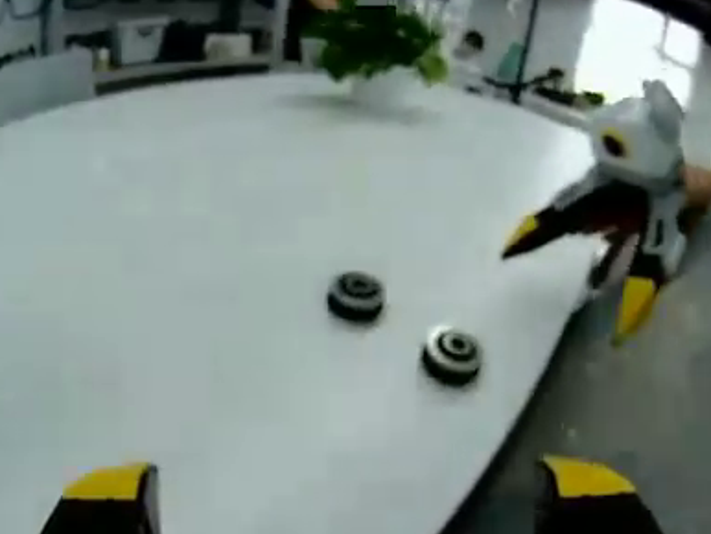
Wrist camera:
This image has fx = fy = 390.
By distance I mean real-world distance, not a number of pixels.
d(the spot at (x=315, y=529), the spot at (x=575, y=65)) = 519.4 cm
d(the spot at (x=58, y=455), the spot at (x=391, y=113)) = 69.2 cm
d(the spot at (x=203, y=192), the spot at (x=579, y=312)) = 38.2 cm
